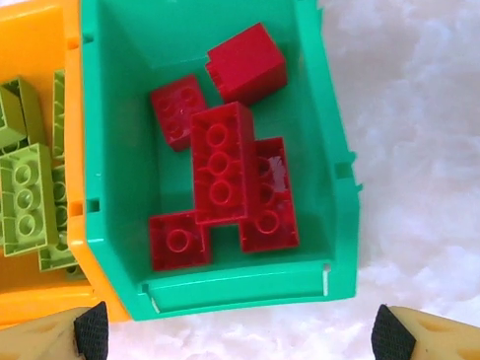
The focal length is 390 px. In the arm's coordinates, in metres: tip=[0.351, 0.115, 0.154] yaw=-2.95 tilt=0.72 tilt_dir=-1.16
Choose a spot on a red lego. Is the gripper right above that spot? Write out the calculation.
Red lego: at (246, 67)
Where the gripper would land: (278, 301)
Gap right in the picture ≈ -0.015 m
Gap up in the picture ≈ 0.133 m
Picture right, in the arm's axes = (cos(yaw), sin(yaw)) = (cos(-2.95), sin(-2.95)) = (-0.982, -0.190)
Picture up, in the arm's axes = (-sin(yaw), cos(yaw)) = (0.190, -0.982)
Move = gap right × picture right + gap up × picture up = -0.015 × (-0.982, -0.190) + 0.133 × (0.190, -0.982) = (0.040, -0.128) m
New position = tip + move = (0.351, 0.115) + (0.040, -0.128) = (0.391, -0.013) m
Distance to move = √(0.040² + (-0.128)²) = 0.134 m
Lined up (within 0.02 m)? 0.134 ≥ 0.02, so no
